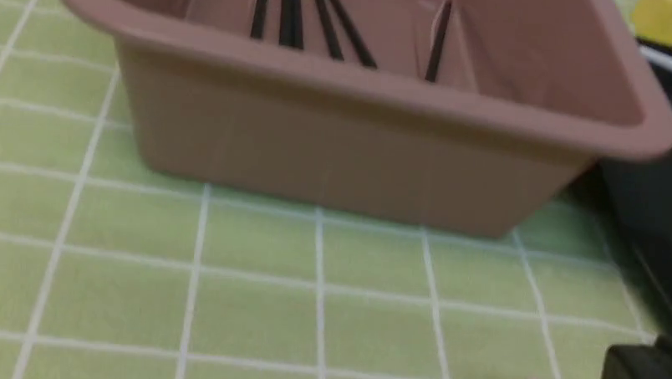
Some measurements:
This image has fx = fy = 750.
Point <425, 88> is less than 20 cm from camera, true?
no
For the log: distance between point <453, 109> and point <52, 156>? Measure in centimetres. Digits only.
16.0
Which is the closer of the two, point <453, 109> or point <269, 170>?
point <453, 109>
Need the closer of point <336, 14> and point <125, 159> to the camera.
point <125, 159>
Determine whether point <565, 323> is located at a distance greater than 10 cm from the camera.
yes
